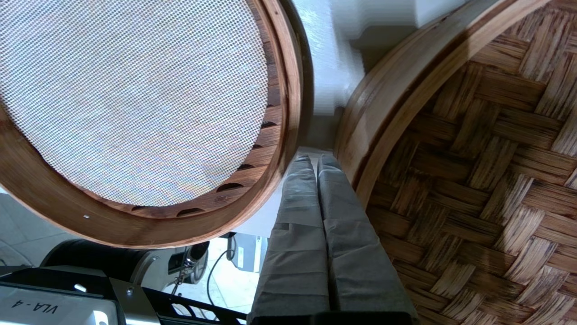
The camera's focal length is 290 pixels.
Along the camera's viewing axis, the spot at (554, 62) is 115 mm out.
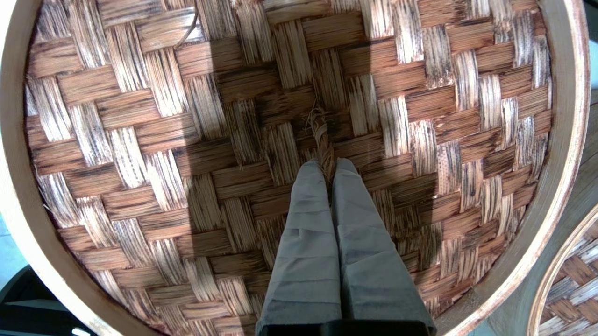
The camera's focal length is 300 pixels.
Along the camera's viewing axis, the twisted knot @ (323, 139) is 126 mm out.
